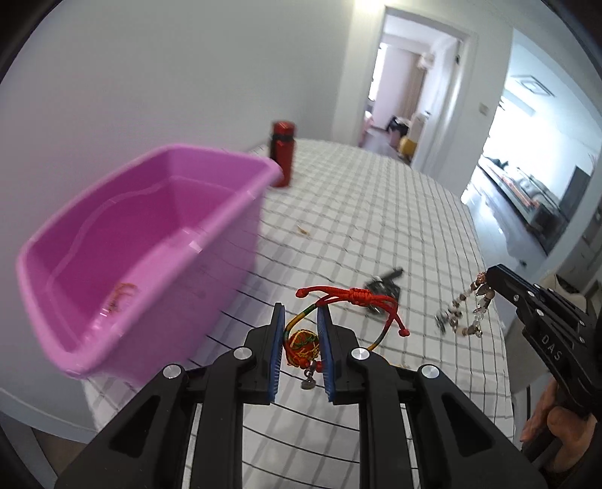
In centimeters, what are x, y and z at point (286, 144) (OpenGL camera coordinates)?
(-3.9, 27.7, -55.1)

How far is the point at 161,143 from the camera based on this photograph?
42.3 centimetres

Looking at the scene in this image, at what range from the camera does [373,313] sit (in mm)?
376

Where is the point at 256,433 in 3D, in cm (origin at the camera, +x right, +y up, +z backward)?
(-5.7, -22.7, -21.8)

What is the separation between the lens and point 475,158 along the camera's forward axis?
1.618m

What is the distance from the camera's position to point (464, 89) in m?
1.271

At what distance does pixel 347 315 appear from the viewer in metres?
0.369

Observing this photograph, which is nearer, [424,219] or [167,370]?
[167,370]

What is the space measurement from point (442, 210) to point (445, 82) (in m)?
2.013

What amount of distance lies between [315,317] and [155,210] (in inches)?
13.79

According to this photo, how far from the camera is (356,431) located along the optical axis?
0.759 ft

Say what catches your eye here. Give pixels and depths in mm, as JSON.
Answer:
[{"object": "red bottle", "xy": [283, 152], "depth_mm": 564}, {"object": "pink plastic bin", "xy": [151, 241], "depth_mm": 380}, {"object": "tablecloth", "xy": [376, 211], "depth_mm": 620}]

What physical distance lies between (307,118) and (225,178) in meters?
1.175

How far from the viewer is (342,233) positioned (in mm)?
524

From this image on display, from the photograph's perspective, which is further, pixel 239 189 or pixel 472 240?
pixel 472 240

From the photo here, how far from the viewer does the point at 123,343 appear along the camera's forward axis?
13.0 centimetres

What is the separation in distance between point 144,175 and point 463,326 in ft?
2.204

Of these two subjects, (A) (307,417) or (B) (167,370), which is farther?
(A) (307,417)
